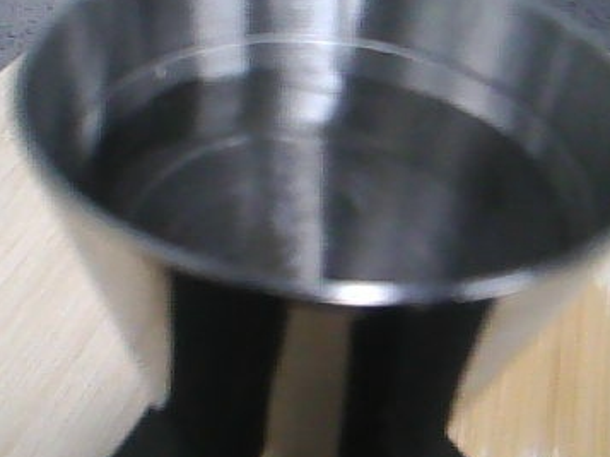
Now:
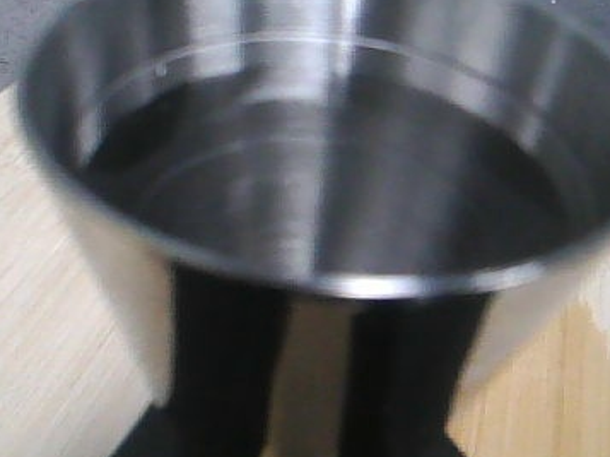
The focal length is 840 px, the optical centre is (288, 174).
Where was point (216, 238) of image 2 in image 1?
moved
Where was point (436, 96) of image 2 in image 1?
moved
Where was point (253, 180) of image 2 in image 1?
moved
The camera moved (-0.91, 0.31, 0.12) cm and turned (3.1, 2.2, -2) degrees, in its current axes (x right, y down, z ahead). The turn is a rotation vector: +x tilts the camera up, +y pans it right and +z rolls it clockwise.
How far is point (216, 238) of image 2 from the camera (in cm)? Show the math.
Same point in image 1: it moved, so can't triangulate
Depth ≈ 10.3 cm
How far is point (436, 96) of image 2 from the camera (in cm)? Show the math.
Same point in image 1: it moved, so can't triangulate
Depth ≈ 10.3 cm
